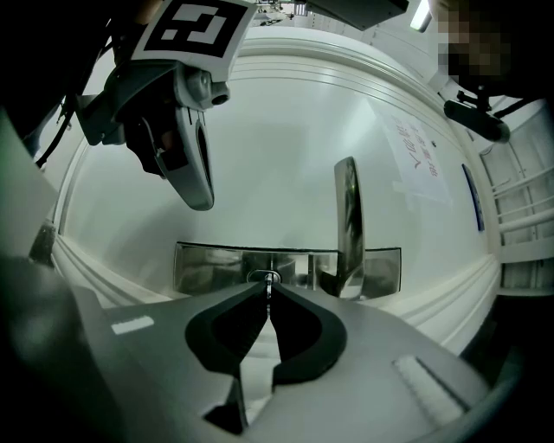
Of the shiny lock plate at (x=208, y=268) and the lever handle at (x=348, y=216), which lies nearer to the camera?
The lever handle
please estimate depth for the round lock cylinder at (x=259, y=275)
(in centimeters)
~14 centimeters
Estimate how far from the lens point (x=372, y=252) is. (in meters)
~0.16 meters
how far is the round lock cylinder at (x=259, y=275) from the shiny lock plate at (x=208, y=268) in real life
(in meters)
~0.07 meters
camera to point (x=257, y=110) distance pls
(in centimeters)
~21 centimeters
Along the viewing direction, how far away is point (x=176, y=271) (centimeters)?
~15 centimeters
